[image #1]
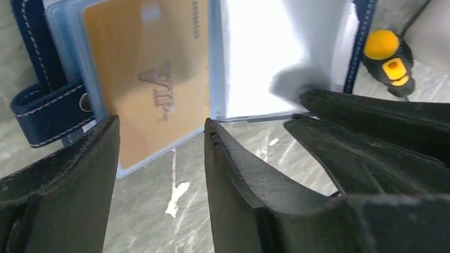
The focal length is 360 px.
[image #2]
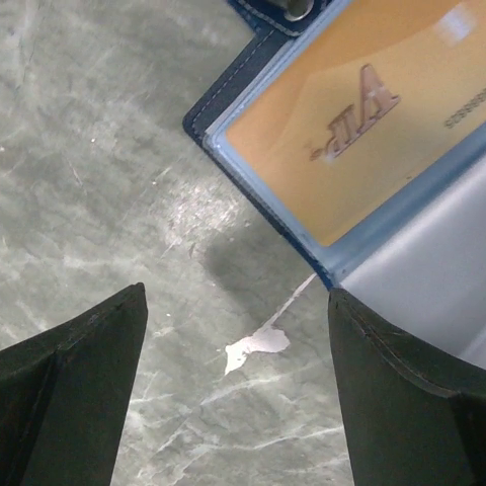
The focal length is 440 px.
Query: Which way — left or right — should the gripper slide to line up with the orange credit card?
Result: right
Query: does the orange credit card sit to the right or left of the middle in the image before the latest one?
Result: left
